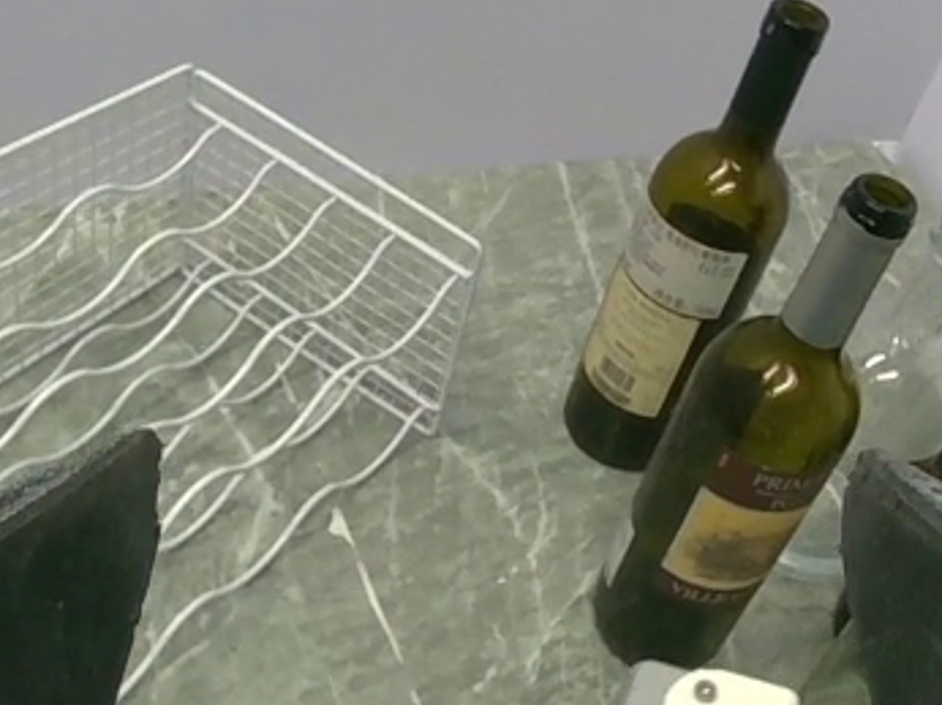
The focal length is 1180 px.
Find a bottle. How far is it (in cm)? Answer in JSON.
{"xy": [706, 232], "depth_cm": 58.7}
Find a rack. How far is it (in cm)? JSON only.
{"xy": [161, 273], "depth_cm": 72.7}
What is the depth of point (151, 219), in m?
0.765
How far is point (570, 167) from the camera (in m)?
0.928
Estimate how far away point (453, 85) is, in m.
0.832
